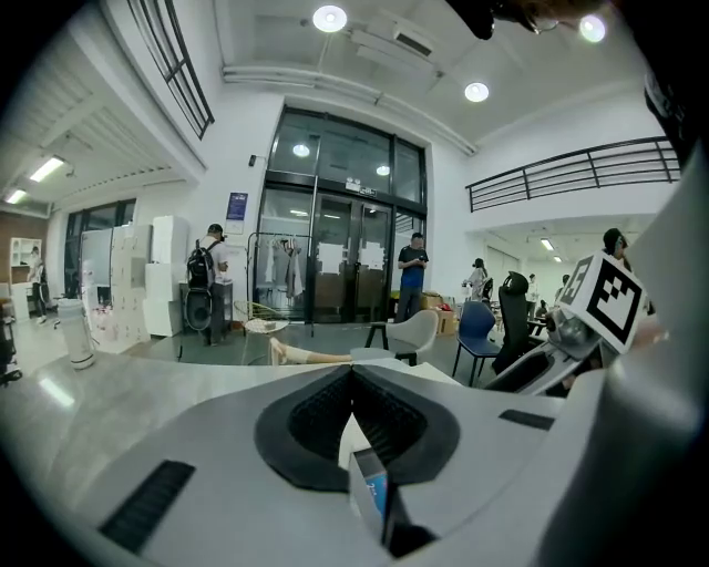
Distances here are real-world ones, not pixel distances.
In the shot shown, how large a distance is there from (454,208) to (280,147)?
13.406 ft

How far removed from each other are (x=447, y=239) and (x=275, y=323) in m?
3.846

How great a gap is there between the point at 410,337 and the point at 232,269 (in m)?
2.556

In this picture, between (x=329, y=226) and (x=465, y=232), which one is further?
(x=465, y=232)

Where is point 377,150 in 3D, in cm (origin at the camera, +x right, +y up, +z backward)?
(61.0, 305.2, -316.8)

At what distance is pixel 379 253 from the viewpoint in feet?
10.866

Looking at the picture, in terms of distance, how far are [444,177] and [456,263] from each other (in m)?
2.132

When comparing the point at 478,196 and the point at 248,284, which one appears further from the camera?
the point at 478,196

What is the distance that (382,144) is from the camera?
3.191m

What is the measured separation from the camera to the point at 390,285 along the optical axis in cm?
338.6

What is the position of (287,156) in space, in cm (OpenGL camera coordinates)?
(-118.1, 241.0, -259.0)

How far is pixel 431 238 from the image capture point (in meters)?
3.431

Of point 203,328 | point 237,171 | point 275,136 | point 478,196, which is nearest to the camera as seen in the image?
point 203,328

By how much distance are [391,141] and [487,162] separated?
255.3 cm

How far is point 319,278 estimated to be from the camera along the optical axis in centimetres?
298.6

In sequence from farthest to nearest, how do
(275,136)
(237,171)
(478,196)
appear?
1. (478,196)
2. (275,136)
3. (237,171)

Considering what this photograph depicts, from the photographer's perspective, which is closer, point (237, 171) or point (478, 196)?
point (237, 171)

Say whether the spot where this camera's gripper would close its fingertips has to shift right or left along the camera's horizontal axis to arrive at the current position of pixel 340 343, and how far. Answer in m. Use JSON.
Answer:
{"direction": "left", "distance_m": 0.148}

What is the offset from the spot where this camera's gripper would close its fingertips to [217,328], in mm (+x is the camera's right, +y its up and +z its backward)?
(-1710, -514, -1672)

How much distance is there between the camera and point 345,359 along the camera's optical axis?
620 millimetres

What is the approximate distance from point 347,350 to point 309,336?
0.671 m

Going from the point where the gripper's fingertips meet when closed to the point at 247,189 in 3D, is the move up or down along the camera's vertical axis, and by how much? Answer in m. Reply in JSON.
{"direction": "up", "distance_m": 1.534}

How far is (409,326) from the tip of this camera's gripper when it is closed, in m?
1.166

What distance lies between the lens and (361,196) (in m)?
3.037

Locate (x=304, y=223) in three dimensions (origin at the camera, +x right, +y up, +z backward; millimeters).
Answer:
(-817, 1085, -2804)

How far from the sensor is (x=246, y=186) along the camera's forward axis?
215.7 cm

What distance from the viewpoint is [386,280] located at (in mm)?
3411
